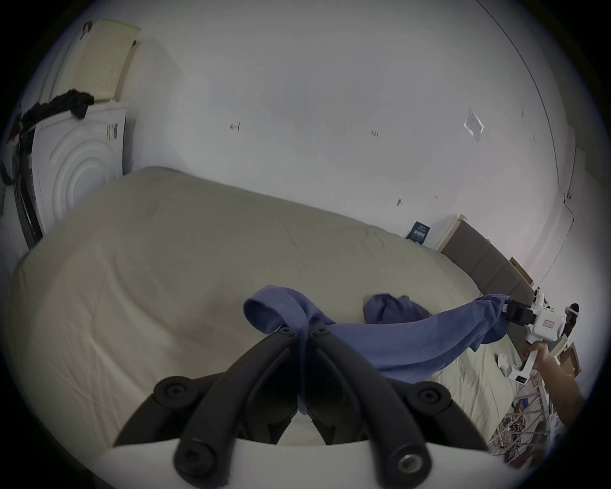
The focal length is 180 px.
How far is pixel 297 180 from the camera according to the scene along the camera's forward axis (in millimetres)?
848

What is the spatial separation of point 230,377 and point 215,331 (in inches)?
9.12

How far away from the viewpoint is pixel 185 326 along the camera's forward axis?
8.65 inches

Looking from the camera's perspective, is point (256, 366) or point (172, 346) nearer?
point (256, 366)

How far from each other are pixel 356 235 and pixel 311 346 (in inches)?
28.19

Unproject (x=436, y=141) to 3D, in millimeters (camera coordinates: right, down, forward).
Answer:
(758, -607, 756)

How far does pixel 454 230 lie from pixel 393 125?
2.977ft

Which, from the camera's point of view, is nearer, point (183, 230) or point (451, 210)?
point (183, 230)

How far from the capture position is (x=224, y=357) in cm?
21.1

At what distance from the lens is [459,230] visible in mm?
1014

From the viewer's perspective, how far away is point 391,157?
2.679 feet

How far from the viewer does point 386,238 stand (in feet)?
2.908

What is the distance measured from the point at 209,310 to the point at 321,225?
52.7 centimetres

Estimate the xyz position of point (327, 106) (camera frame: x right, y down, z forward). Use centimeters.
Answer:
(9.6, -62.9, 65.7)

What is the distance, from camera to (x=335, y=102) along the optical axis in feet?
2.130

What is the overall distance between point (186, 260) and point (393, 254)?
0.755 metres

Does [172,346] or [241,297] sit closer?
[172,346]

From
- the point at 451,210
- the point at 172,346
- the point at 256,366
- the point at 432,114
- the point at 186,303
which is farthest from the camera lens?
the point at 451,210

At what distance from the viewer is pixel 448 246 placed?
1.087m

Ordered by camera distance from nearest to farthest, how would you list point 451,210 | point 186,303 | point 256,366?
point 256,366, point 186,303, point 451,210

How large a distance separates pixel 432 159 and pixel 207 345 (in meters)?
1.267

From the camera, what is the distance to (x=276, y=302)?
0.120 m

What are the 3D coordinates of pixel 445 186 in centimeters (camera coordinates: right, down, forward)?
(93.0, -39.0, 92.7)
